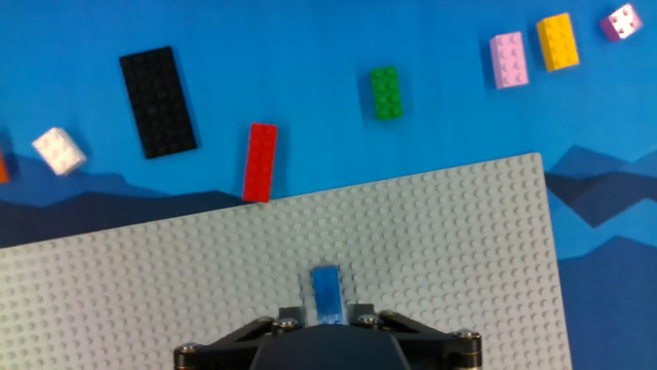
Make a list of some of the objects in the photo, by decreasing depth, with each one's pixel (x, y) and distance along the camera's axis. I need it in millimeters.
gray lego baseplate: [471, 246]; 303 mm
pink lego brick: [624, 22]; 293 mm
yellow lego brick: [555, 35]; 292 mm
pink lego brick: [509, 62]; 291 mm
green lego brick: [384, 80]; 288 mm
red lego brick: [260, 162]; 284 mm
white lego brick: [55, 146]; 279 mm

